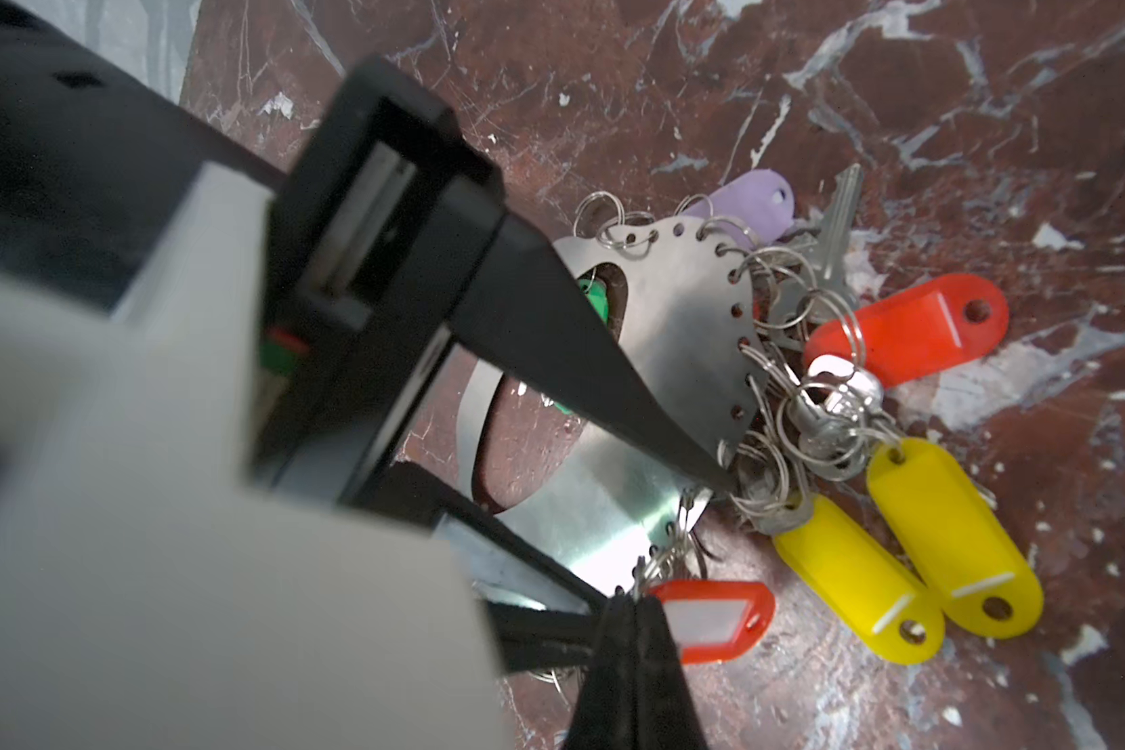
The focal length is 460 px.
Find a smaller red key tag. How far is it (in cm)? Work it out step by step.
Pixel: (719, 614)
Opposite edges: (710, 580), (717, 662)
Size in pixels = sqrt((717 - 710)**2 + (662 - 580)**2) = 82 px
Actual size ~ 2.2 cm
Distance from the camera = focal length * actual size / size in pixels = 460 * 2.2 / 82 = 12.3 cm
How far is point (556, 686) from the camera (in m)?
0.179
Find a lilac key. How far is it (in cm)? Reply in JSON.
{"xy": [755, 199], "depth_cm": 15.0}
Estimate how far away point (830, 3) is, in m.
0.142
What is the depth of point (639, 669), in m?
0.071
